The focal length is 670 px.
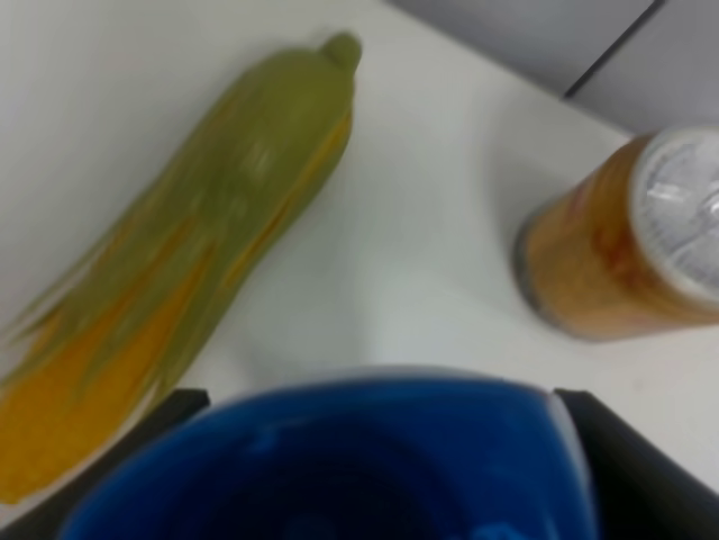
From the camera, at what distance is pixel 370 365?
0.25m

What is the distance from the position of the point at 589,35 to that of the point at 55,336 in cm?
22.2

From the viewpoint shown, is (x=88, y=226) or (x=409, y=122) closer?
(x=88, y=226)

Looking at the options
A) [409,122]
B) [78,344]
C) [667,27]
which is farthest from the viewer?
[409,122]

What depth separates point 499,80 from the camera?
28.5 centimetres

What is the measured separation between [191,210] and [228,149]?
0.02m

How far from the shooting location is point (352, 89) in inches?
9.49

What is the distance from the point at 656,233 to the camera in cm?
19.2

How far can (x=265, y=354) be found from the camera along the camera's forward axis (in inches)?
9.70

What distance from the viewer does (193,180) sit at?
0.22 m

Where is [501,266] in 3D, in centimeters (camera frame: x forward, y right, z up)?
(26.7, 5.7, 0.3)

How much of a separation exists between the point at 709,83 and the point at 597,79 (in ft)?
0.14

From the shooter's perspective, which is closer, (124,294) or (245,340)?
(124,294)

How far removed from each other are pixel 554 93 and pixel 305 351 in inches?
6.56

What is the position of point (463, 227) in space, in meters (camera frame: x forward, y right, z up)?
(0.269, 0.042, 0.018)

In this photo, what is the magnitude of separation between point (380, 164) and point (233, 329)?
87 mm

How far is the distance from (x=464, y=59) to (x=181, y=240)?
0.481 ft

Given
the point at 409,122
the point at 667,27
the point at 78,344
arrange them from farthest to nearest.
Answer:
the point at 409,122 → the point at 667,27 → the point at 78,344

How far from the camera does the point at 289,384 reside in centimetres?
24.5

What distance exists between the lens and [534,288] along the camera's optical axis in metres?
0.25

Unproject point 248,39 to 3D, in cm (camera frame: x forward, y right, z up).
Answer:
(27.4, -4.3, 9.4)

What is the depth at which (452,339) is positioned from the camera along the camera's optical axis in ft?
0.85

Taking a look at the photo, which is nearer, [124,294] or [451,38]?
[124,294]
